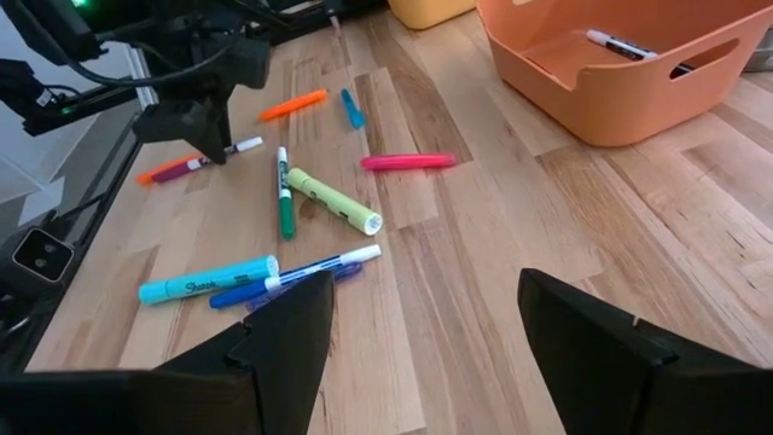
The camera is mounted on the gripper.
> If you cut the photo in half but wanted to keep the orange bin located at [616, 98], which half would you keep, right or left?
right
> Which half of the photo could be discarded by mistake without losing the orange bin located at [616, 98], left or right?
left
